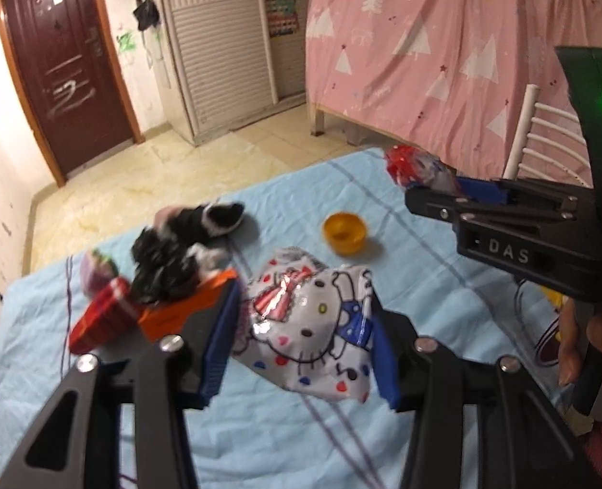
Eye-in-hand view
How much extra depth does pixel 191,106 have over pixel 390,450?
1.66 m.
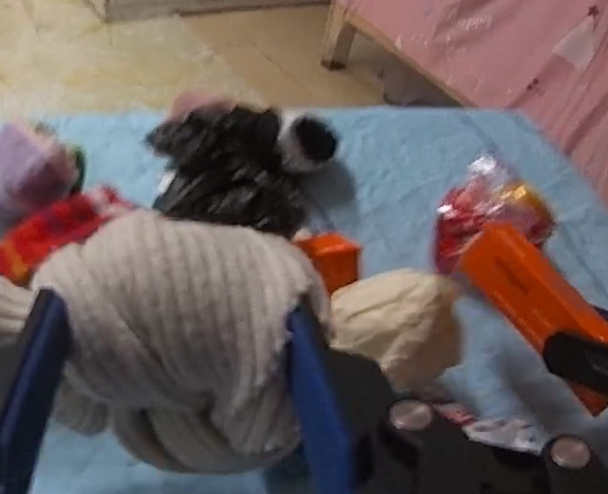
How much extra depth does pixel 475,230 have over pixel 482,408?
0.05 m.
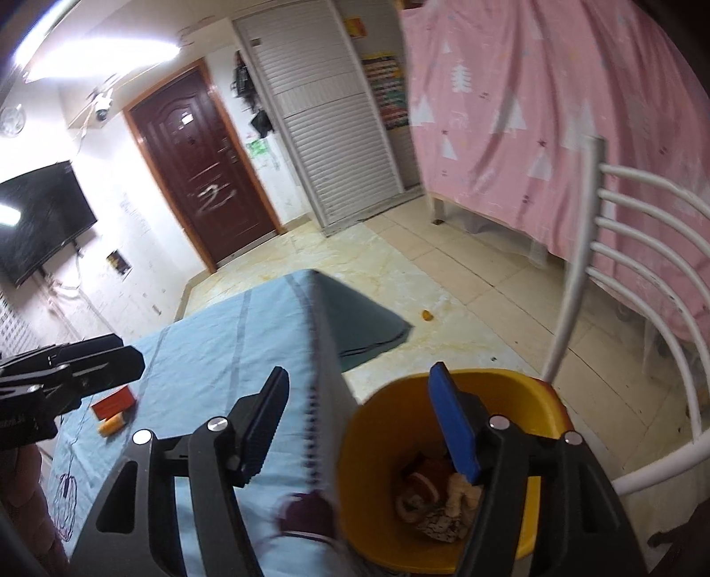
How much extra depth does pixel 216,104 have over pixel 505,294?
0.55 m.
